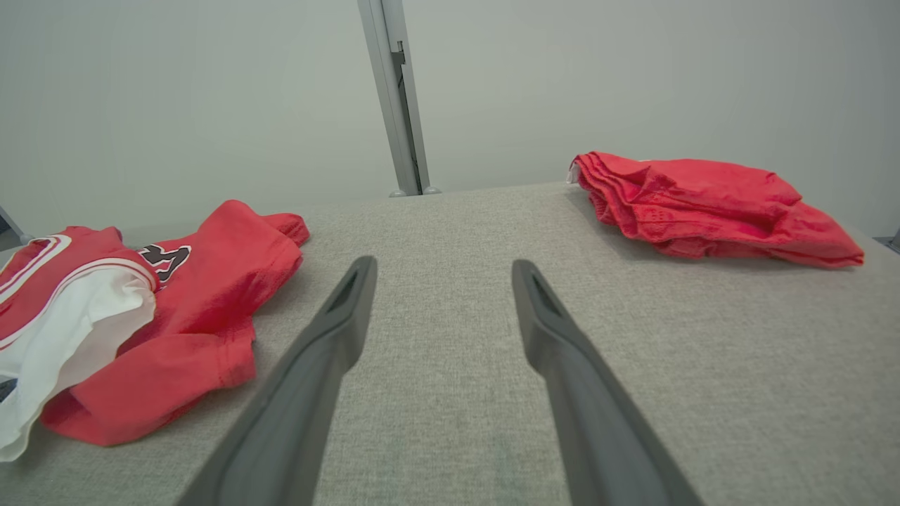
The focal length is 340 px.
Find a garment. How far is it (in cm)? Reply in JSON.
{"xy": [183, 308], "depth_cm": 20.2}
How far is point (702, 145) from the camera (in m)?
0.596
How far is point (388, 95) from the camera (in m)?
0.588
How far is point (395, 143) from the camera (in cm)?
63.1
